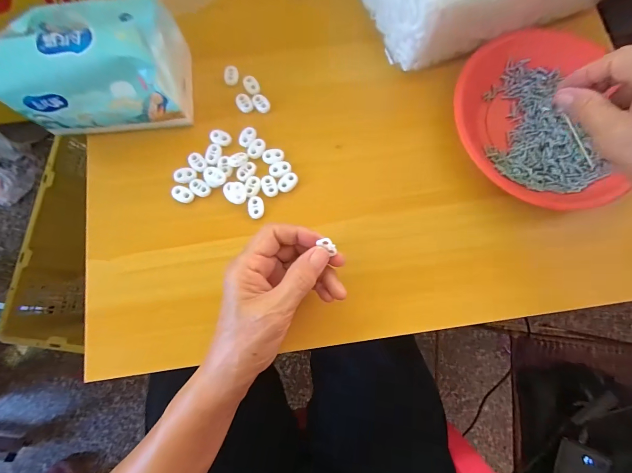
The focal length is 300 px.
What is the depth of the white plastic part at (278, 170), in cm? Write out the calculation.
Edges: (268, 168), (291, 168)
True span: about 2.4 cm
Span in pixels = 291 - 268 = 23 px
Depth = focal length * true span / span in pixels = 300 * 2.4 / 23 = 31.3 cm
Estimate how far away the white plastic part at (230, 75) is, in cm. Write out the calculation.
Edges: (231, 65), (231, 86)
True span: about 2.3 cm
Span in pixels = 86 - 65 = 21 px
Depth = focal length * true span / span in pixels = 300 * 2.3 / 21 = 32.9 cm
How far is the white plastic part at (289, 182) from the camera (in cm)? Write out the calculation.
Edges: (277, 182), (298, 182)
True span: about 2.1 cm
Span in pixels = 298 - 277 = 21 px
Depth = focal length * true span / span in pixels = 300 * 2.1 / 21 = 30.0 cm
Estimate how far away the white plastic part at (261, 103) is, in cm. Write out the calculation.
Edges: (260, 94), (261, 113)
True span: about 2.1 cm
Span in pixels = sqrt((261 - 260)^2 + (113 - 94)^2) = 19 px
Depth = focal length * true span / span in pixels = 300 * 2.1 / 19 = 33.2 cm
